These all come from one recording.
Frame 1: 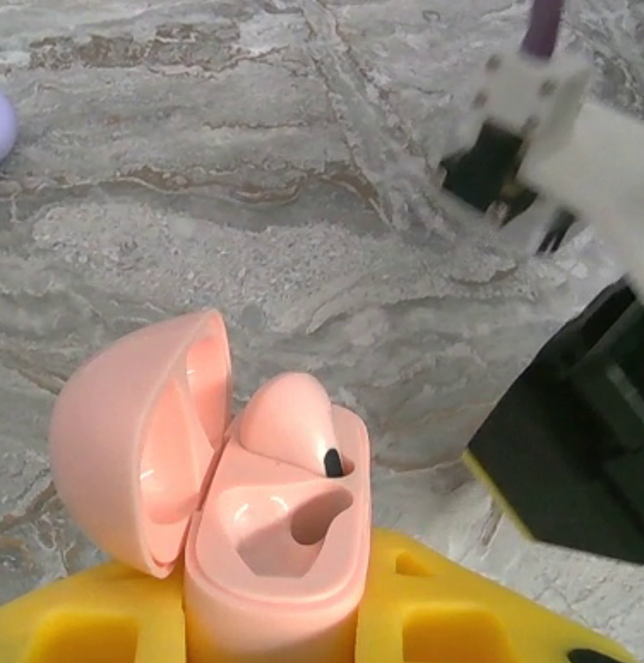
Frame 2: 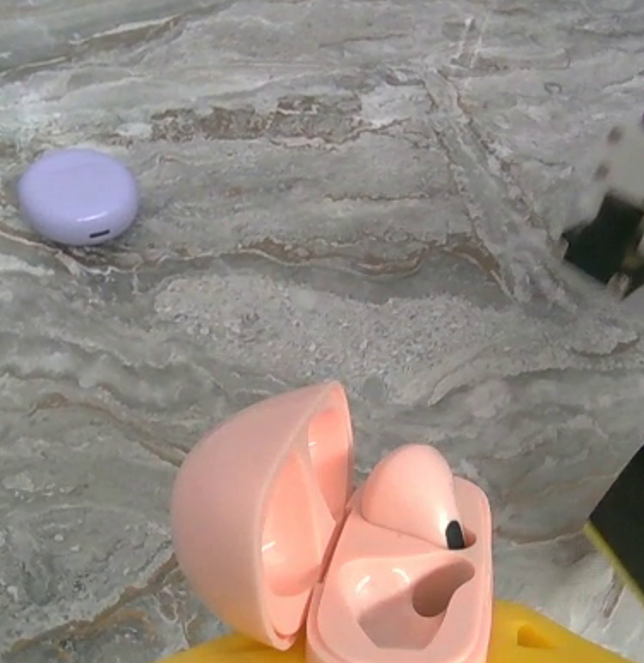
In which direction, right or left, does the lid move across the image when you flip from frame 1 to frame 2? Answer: Right
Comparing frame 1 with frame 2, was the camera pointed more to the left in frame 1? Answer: No
